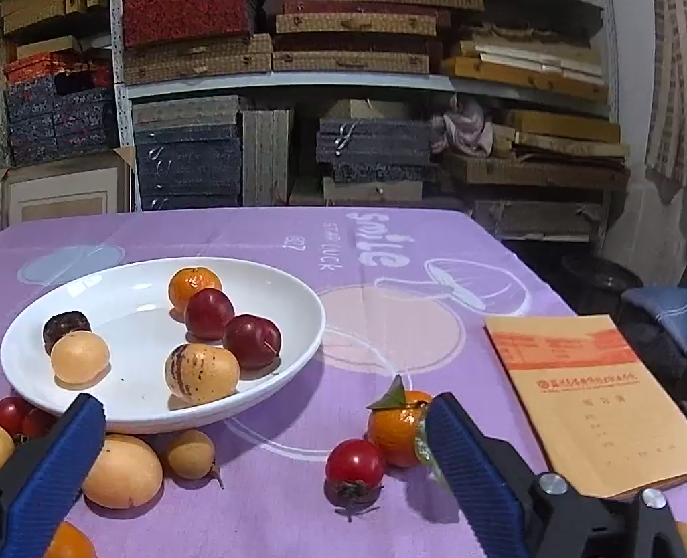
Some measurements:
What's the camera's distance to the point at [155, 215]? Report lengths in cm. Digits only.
70.4
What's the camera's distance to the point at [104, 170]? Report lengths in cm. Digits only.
125.2
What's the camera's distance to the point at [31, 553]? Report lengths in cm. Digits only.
4.9
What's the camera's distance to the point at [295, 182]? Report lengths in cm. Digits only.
152.7
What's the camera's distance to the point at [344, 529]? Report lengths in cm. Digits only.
18.4
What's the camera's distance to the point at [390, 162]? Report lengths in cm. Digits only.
141.3
